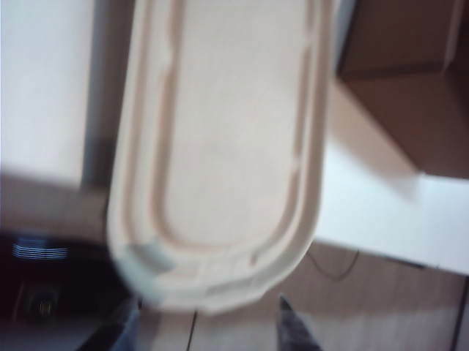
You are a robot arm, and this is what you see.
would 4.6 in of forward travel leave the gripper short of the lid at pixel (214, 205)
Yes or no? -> No
